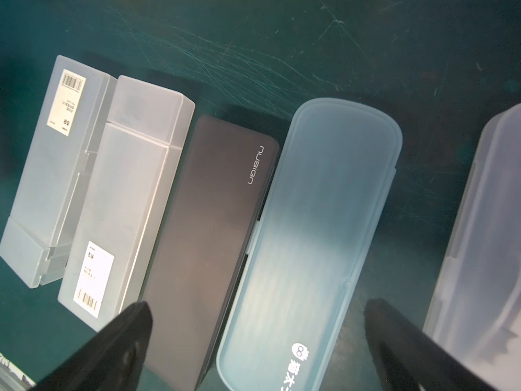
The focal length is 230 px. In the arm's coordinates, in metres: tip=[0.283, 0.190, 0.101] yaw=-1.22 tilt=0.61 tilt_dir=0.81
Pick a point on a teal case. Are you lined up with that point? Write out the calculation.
Teal case: pixel (329, 188)
Going straight down, the gripper lands at: (284, 271)
Offset right in the picture ≈ 0.032 m
Offset up in the picture ≈ 0.055 m
Picture right, in the arm's axes = (cos(yaw), sin(yaw)) = (cos(-1.22), sin(-1.22)) = (0.344, -0.939)
Picture up, in the arm's axes = (-sin(yaw), cos(yaw)) = (0.939, 0.344)
Move = offset right × picture right + offset up × picture up = 0.032 × (0.344, -0.939) + 0.055 × (0.939, 0.344) = (0.063, -0.011) m
Target = tip + move = (0.283, 0.190) + (0.063, -0.011) = (0.346, 0.179) m
Distance to move = √(0.063² + (-0.011)²) = 0.064 m
Lined up (within 0.02 m)? 0.064 ≥ 0.02, so no
